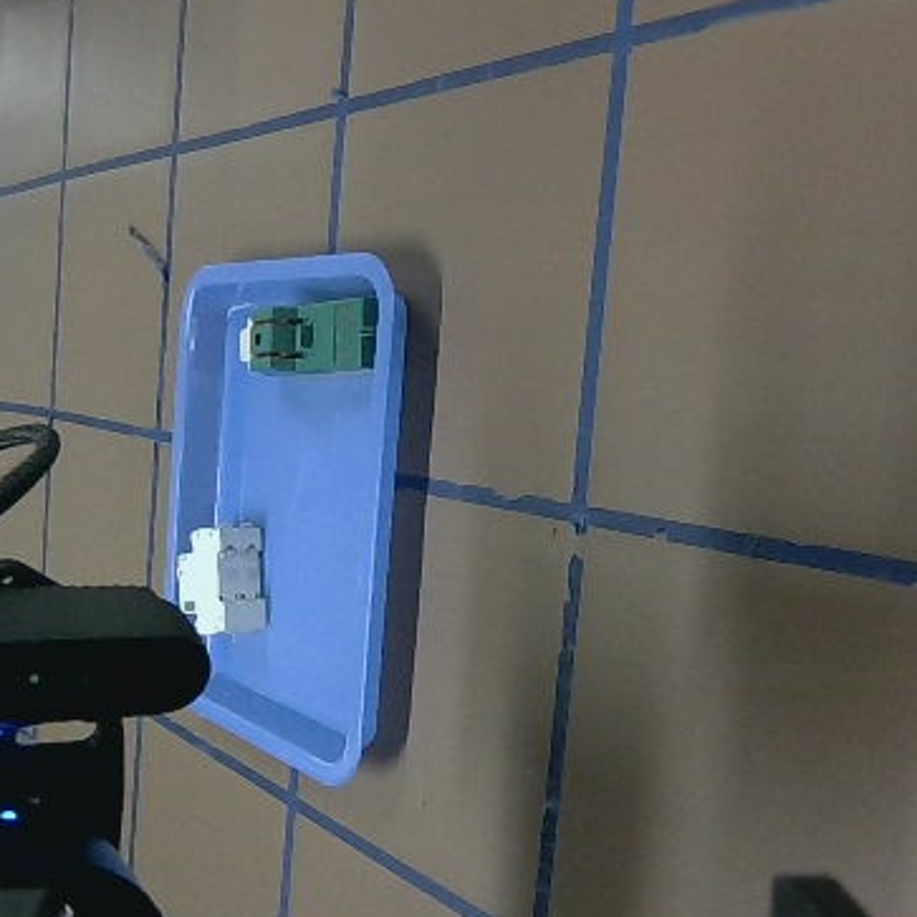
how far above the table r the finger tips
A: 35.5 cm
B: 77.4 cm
A
